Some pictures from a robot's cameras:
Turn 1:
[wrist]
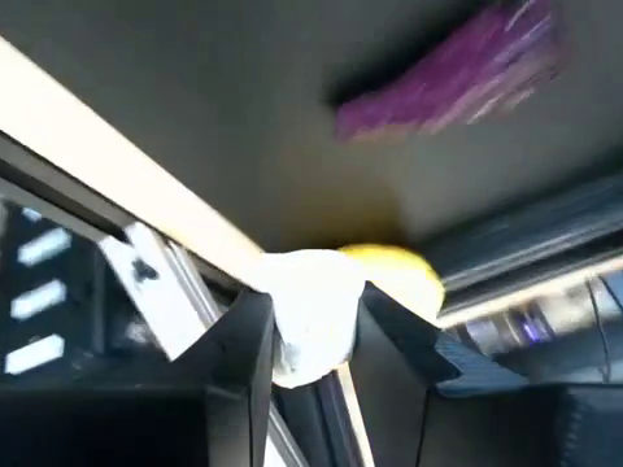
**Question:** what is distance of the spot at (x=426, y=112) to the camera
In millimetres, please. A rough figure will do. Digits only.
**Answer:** 118

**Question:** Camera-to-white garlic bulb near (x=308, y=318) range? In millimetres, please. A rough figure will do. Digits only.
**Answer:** 89

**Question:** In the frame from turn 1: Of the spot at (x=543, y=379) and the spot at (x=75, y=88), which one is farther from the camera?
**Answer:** spot at (x=543, y=379)

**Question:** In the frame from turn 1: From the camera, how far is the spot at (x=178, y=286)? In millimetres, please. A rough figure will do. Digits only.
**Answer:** 160

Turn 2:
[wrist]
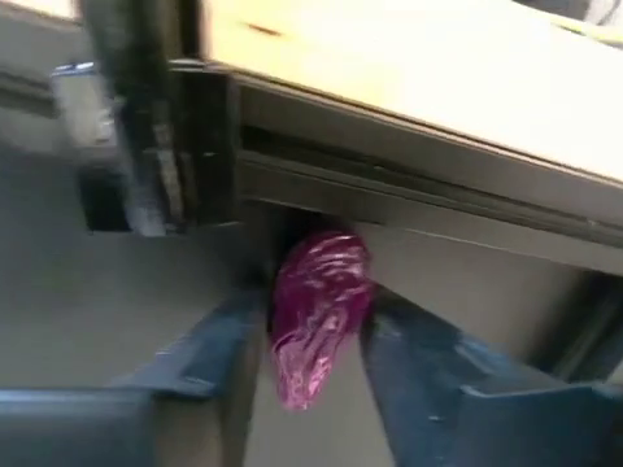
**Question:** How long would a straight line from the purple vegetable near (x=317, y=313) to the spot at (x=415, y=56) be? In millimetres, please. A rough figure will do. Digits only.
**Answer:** 53

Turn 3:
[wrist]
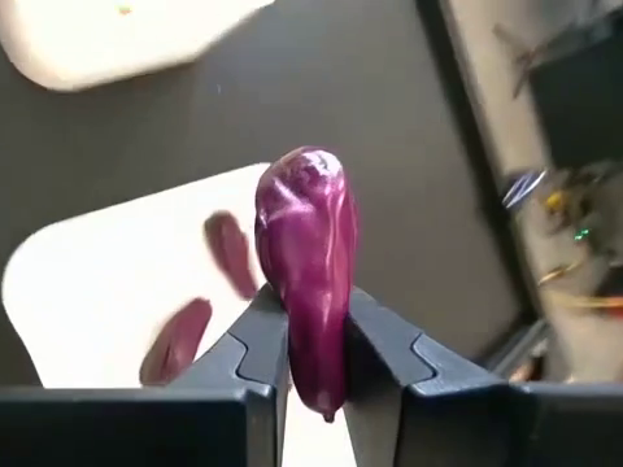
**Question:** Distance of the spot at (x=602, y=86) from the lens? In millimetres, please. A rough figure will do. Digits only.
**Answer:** 2569

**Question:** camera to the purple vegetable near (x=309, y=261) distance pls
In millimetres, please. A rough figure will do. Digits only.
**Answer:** 87

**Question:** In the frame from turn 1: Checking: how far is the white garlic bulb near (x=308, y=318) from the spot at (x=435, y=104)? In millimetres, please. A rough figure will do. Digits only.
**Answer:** 69

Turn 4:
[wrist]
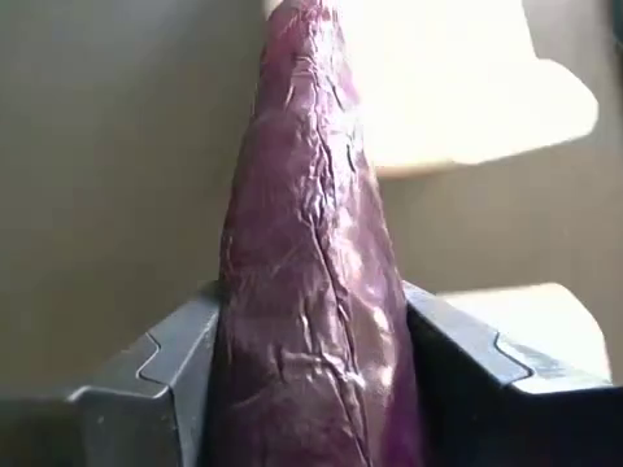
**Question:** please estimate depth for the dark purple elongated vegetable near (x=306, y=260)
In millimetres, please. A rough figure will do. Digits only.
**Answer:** 78

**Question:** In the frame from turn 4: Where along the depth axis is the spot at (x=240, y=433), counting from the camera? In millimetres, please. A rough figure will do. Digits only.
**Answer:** 68

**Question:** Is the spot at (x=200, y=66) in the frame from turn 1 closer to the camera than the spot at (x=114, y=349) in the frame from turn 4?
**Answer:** Yes

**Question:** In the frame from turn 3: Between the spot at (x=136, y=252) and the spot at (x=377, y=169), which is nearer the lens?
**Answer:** spot at (x=136, y=252)

